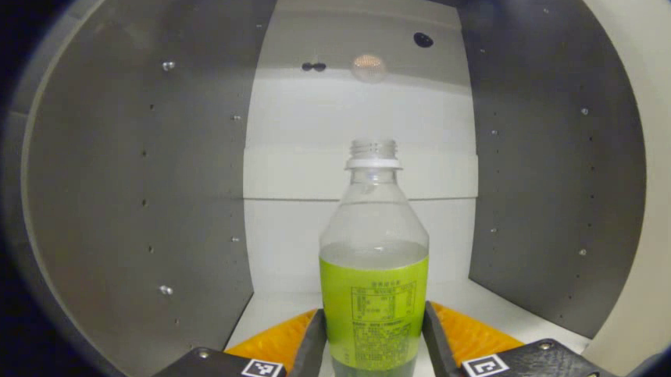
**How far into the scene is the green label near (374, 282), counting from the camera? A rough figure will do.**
11 centimetres

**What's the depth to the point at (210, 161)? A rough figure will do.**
23 centimetres

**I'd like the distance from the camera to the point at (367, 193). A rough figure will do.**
12 centimetres

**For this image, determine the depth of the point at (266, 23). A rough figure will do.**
32 centimetres

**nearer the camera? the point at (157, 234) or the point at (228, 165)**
the point at (157, 234)

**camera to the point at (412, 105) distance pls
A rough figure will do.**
36 centimetres

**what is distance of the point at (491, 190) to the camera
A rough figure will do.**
33 centimetres

